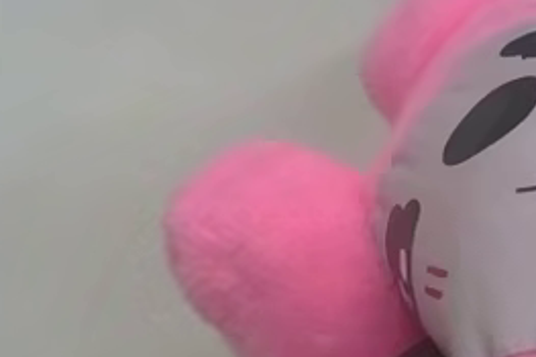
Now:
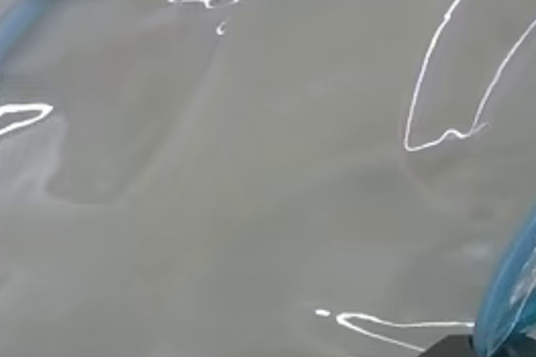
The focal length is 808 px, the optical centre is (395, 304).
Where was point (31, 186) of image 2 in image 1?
out of view
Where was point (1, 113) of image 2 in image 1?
out of view
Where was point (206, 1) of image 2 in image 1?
out of view
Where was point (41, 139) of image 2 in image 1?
out of view
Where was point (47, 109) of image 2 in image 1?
out of view
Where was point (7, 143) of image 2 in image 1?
out of view
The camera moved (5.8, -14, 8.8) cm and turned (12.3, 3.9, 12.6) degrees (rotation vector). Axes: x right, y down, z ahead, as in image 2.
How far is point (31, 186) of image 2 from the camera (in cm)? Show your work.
Match in image 1: out of view, so can't triangulate
Estimated depth ≈ 17.2 cm
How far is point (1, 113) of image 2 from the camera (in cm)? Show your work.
Match in image 1: out of view, so can't triangulate
Estimated depth ≈ 18.0 cm
